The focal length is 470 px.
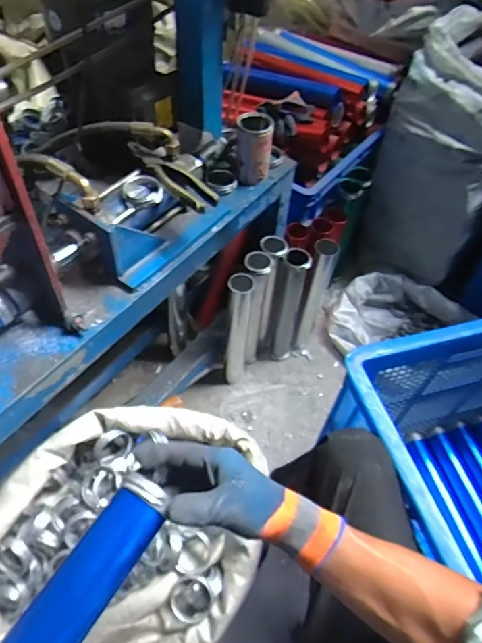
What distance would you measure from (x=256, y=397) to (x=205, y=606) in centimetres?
57.0

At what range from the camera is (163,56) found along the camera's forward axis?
1223 millimetres

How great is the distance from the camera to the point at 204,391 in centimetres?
118.9

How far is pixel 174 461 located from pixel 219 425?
27.1cm

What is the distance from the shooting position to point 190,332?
3.955 ft

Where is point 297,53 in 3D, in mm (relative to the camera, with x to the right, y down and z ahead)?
(143, -680, 1203)

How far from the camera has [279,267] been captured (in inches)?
39.98

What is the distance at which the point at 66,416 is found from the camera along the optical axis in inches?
41.33

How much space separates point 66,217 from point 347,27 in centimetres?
109.8

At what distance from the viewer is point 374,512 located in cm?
56.4

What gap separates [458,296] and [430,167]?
34.3 centimetres

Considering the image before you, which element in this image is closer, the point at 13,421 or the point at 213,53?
the point at 13,421

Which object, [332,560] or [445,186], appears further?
[445,186]

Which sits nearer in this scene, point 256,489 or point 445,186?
point 256,489

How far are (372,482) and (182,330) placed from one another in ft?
2.255

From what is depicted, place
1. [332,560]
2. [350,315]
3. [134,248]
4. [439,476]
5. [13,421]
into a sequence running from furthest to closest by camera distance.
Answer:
1. [350,315]
2. [439,476]
3. [134,248]
4. [13,421]
5. [332,560]

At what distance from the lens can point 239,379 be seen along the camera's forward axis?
119.8cm

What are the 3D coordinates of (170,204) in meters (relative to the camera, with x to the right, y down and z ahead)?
(-0.117, -0.193, 0.783)

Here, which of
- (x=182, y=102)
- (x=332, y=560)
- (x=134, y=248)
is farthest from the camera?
(x=182, y=102)

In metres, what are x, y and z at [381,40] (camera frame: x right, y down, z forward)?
(0.386, -0.770, 1.304)

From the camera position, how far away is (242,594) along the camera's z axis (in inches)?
25.14

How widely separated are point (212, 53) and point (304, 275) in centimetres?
45.2

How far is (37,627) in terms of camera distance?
37.0 centimetres
